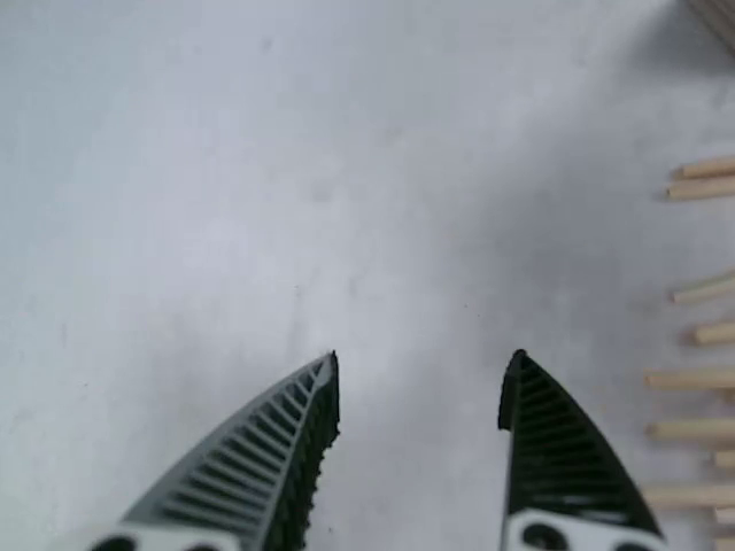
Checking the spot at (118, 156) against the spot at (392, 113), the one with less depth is the spot at (392, 113).
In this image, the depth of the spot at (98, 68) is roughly 26 centimeters.
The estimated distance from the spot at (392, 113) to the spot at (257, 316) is 9 centimeters.
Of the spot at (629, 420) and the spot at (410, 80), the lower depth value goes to the spot at (629, 420).
